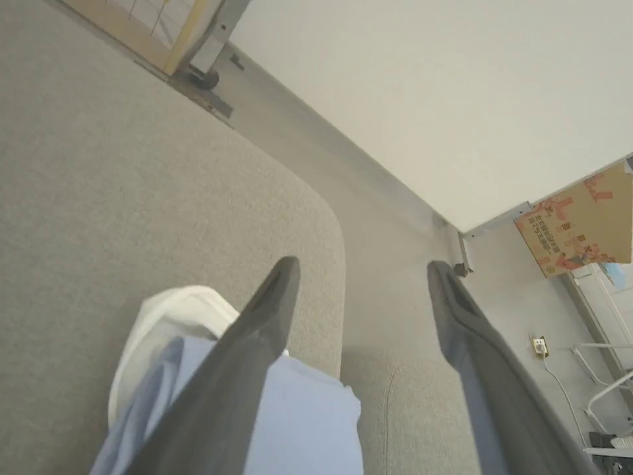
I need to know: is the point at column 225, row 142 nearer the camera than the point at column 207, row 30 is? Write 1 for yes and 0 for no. 1
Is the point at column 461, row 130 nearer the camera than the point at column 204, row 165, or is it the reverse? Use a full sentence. Of the two, the point at column 461, row 130 and the point at column 204, row 165, the one nearest the camera is the point at column 204, row 165.
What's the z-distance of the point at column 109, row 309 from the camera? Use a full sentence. The point at column 109, row 309 appears at a camera distance of 21.9 centimetres.
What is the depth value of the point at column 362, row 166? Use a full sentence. The estimated depth of the point at column 362, row 166 from the camera is 111.9 centimetres.
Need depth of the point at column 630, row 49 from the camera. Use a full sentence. Seen from the camera, the point at column 630, row 49 lies at a depth of 73.3 centimetres.
